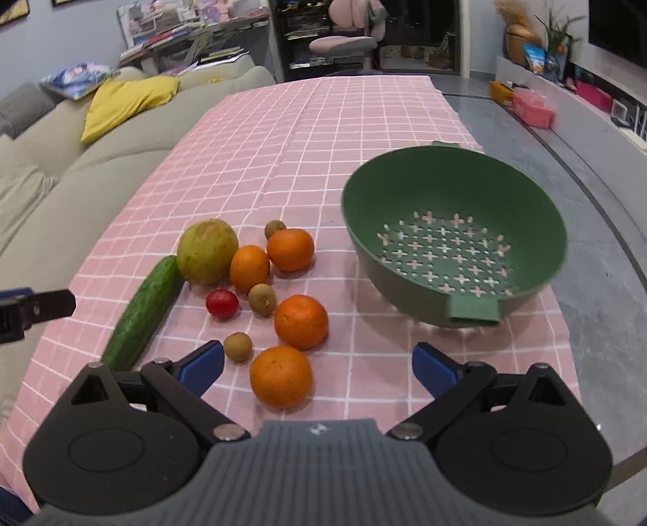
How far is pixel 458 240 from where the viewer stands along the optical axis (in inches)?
11.81

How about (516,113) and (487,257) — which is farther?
(516,113)

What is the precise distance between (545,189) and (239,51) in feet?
5.290

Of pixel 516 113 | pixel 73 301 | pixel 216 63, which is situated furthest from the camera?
pixel 516 113

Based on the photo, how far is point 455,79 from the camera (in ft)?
6.935

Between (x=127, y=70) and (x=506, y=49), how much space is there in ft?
8.887

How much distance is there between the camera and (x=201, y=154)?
55.1cm

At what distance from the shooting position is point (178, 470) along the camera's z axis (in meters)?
0.042

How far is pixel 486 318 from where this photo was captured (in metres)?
0.151

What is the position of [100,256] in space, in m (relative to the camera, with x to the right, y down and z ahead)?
(-0.341, -0.025, 0.383)

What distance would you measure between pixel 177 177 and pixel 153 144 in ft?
1.114

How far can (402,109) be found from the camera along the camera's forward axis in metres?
0.572

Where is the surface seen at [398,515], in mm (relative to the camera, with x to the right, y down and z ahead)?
(12, 37, 34)

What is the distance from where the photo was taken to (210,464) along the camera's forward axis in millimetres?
45

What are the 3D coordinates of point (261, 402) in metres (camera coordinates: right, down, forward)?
(-0.045, 0.101, 0.218)

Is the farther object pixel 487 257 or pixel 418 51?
pixel 418 51

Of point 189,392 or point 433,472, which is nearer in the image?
point 433,472

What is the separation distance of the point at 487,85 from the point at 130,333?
2903mm

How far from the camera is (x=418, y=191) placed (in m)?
0.309

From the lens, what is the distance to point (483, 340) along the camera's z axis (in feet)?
0.733

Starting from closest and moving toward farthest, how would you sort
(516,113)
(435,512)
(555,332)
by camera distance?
(435,512)
(555,332)
(516,113)

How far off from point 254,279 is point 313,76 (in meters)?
2.598

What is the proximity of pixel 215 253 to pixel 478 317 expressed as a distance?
223mm
